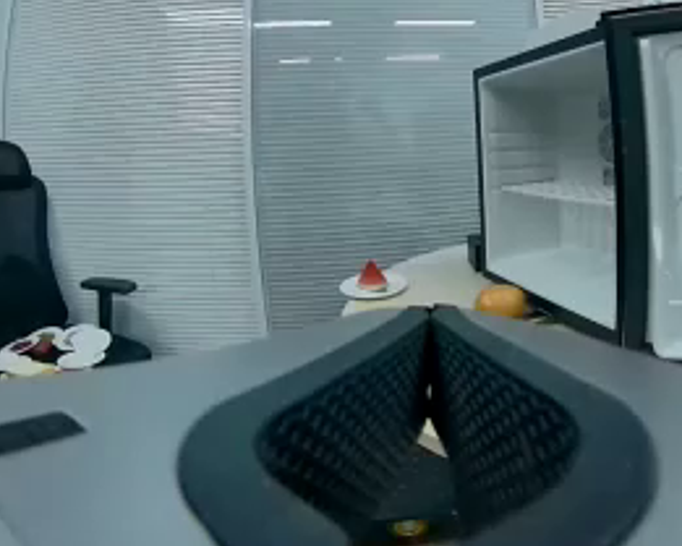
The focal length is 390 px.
Depth estimate for the point at (482, 220), please.
Somewhere near 0.83 meters.
Is the point at (158, 79) more than 0.81 meters from where the picture was taken? True or false?
True
Kindly provide the distance between the point at (482, 220) and the point at (158, 79).
Straight line: 1.25 meters.
the point at (348, 168) further from lens than the point at (547, 32)
True or false?
True
Can you tell how far the point at (181, 327) is from the camera?
About 1.61 meters.
